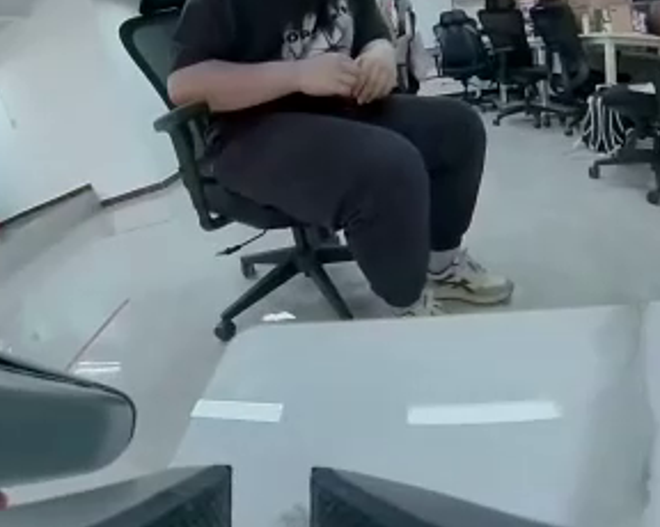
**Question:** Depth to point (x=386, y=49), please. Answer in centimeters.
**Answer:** 77.0 centimeters

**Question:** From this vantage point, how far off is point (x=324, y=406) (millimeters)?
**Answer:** 242 millimeters

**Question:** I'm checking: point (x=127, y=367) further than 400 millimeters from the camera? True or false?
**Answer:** true

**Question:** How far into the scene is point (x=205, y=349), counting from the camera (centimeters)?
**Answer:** 99.6 centimeters

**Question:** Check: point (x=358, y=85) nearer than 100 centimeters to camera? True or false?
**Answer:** true

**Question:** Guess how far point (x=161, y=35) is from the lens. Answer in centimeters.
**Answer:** 88.3 centimeters

